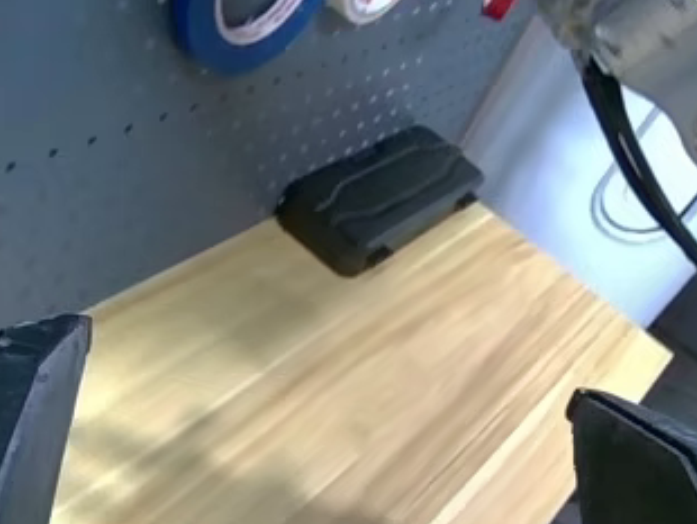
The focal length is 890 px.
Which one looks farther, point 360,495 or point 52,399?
point 360,495

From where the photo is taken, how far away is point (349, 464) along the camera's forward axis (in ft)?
1.735

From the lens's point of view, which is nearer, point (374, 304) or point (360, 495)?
point (360, 495)

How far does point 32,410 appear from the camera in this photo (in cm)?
9.4

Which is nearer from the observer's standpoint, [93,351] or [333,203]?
[93,351]

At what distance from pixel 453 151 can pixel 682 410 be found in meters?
1.181

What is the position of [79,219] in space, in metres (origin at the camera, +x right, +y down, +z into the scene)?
(-0.142, -0.022, 0.457)

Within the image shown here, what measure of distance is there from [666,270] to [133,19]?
2.995 feet

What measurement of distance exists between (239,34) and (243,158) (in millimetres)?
129

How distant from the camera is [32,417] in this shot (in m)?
0.093

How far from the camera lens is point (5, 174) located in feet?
1.276

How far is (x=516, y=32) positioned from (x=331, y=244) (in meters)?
0.342

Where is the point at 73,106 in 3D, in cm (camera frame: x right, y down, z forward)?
(-12.7, -7.0, 40.0)

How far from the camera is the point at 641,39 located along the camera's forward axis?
332 millimetres

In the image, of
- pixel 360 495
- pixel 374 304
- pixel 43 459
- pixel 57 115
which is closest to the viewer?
pixel 43 459

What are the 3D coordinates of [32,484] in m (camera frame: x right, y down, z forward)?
(-0.036, 0.025, 0.094)

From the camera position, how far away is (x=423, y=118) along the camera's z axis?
31.87 inches

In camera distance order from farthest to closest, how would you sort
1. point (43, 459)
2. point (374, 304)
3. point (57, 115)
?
point (374, 304), point (57, 115), point (43, 459)

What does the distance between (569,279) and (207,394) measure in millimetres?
371

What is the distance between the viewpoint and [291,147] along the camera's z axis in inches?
24.40

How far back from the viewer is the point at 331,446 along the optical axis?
53.5cm

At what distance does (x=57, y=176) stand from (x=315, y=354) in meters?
0.234

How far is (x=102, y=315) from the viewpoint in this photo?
1.775 feet
